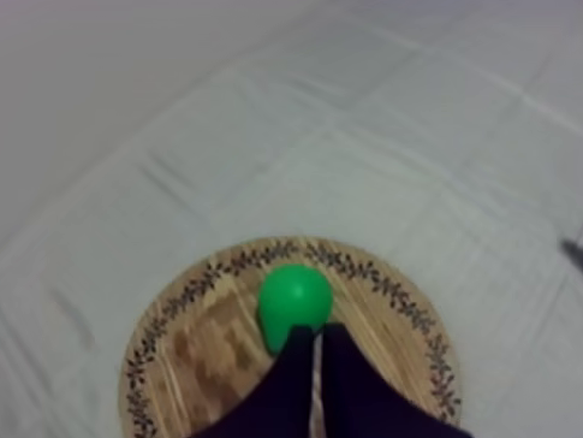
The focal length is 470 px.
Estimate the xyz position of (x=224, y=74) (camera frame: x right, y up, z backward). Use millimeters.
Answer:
(-105, 224, -691)

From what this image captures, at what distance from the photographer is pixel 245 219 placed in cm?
55.7

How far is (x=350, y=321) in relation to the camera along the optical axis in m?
0.449

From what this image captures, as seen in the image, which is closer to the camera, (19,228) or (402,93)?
(19,228)

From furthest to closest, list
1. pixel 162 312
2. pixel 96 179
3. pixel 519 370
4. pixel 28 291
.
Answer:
1. pixel 96 179
2. pixel 28 291
3. pixel 162 312
4. pixel 519 370

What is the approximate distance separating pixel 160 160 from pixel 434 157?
36.9 centimetres

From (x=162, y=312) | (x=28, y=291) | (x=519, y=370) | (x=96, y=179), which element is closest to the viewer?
(x=519, y=370)

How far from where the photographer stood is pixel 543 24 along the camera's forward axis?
2.375 feet

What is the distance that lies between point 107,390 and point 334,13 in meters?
0.702

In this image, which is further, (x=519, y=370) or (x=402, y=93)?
(x=402, y=93)

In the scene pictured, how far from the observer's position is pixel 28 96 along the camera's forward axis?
0.458 m

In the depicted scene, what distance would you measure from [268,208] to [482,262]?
25.7 cm

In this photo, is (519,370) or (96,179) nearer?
(519,370)

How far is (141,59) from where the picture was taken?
1.832 ft

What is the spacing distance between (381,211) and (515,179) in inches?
7.08

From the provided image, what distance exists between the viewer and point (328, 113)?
63.3 cm

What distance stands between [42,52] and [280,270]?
35.8 cm

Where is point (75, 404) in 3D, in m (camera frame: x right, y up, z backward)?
(-0.237, -0.201, -0.438)

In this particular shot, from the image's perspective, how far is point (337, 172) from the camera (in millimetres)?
573

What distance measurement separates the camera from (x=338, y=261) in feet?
1.609

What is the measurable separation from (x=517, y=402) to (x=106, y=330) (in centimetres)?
44.2

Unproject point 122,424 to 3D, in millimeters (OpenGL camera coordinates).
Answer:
(-168, -200, -404)

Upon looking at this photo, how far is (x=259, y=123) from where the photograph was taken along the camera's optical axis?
2.126ft
